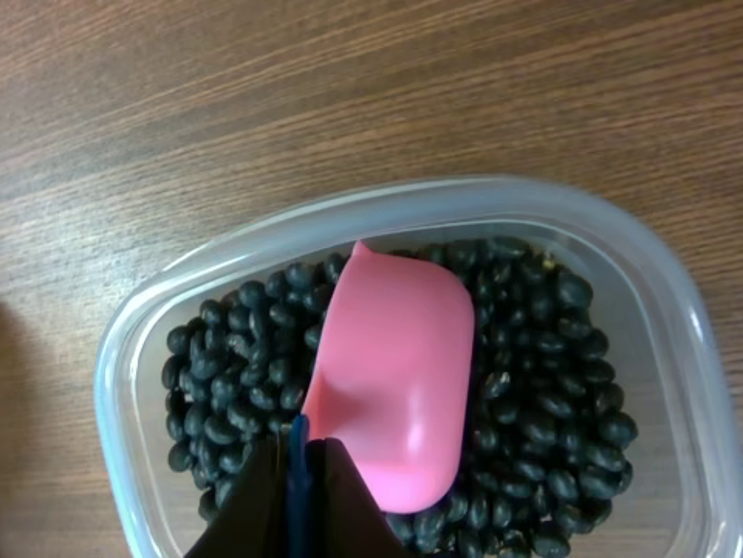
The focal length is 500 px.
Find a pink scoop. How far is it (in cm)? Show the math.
Position in the image: (387, 396)
Edge pixels: (316, 362), (464, 400)
Size in pixels = sqrt((464 - 316)^2 + (400 - 362)^2) = 153 px
Physical size ≈ 4.0 cm
Depth = focal length * physical size / size in pixels = 500 * 4.0 / 153 = 13.1 cm
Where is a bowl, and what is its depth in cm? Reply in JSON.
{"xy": [652, 316], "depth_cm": 11.1}
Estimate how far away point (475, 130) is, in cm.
18.1
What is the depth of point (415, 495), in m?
0.128
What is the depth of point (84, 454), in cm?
24.9
